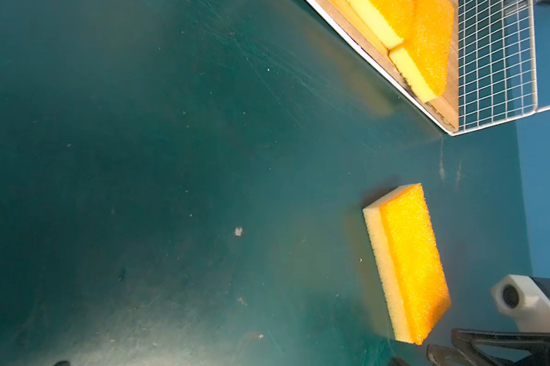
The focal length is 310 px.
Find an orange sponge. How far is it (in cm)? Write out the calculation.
Pixel: (395, 216)
Edges: (390, 192), (427, 335)
Span in the image = sqrt((427 - 390)^2 + (335 - 192)^2) = 148 px
Real span: about 11.8 cm
Distance = focal length * real span / span in the image = 310 * 11.8 / 148 = 24.7 cm
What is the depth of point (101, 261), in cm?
14.2
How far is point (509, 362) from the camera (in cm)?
24.8
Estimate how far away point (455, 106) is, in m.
0.36
